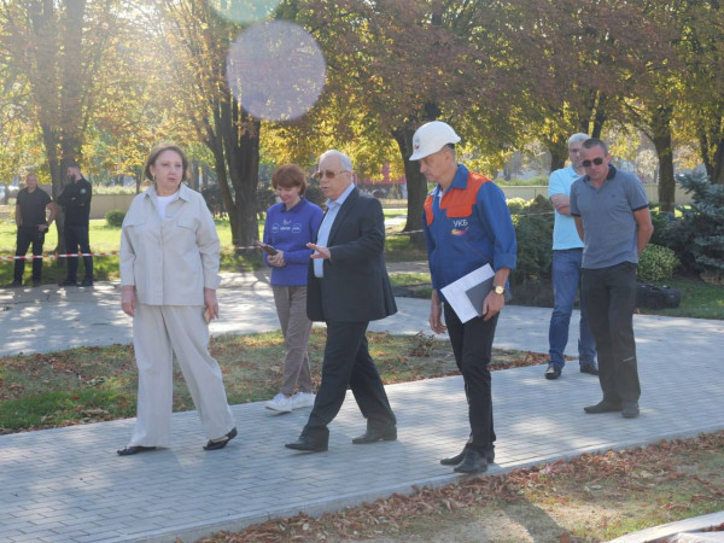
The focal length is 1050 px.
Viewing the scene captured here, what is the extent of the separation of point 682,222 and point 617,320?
41.2 ft

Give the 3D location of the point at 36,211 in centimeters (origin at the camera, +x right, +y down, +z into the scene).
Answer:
(-626, -115, 2022)

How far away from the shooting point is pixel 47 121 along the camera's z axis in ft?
67.2

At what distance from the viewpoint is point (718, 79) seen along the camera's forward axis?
30.7 m

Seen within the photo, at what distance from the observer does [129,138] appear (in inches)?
960

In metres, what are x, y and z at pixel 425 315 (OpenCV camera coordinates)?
(0.90, 0.62, 14.88)

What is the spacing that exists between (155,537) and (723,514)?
278 centimetres

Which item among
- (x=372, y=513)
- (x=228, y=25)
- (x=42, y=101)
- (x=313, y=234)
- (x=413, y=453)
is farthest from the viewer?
(x=228, y=25)

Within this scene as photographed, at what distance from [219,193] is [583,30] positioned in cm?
2636

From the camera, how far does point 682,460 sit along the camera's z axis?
21.9 ft

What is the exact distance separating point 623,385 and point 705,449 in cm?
101

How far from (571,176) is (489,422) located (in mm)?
3802

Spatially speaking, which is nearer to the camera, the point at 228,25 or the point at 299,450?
the point at 299,450

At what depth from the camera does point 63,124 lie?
20.7 m

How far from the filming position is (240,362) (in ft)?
34.9

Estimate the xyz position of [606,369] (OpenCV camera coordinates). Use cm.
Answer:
(189, 76, 812)

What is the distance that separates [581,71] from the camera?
26062 mm

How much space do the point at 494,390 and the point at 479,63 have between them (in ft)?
57.6

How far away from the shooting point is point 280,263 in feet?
26.3

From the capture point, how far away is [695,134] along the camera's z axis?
38219mm

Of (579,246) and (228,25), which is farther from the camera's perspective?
(228,25)

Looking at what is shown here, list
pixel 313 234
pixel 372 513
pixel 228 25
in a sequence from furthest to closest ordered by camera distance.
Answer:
pixel 228 25, pixel 313 234, pixel 372 513

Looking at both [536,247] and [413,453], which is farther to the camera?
[536,247]
